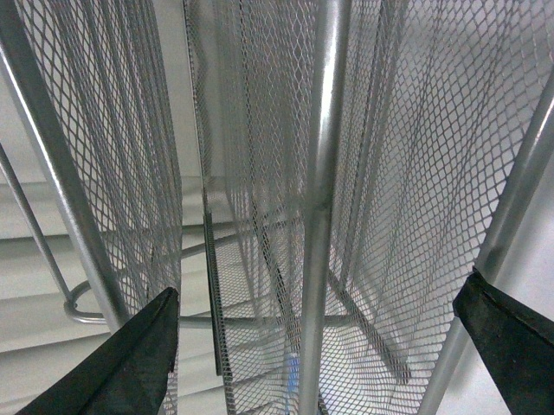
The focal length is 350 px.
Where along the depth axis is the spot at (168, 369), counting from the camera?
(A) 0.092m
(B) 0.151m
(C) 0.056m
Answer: A
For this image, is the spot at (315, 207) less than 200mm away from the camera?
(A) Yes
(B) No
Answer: A
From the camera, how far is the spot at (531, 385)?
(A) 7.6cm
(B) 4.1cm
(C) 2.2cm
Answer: A
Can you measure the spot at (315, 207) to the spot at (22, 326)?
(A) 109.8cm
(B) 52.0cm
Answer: B
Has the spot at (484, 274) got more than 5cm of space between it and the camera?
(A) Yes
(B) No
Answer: A
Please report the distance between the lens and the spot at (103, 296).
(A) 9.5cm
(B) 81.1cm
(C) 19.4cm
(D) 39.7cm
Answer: A
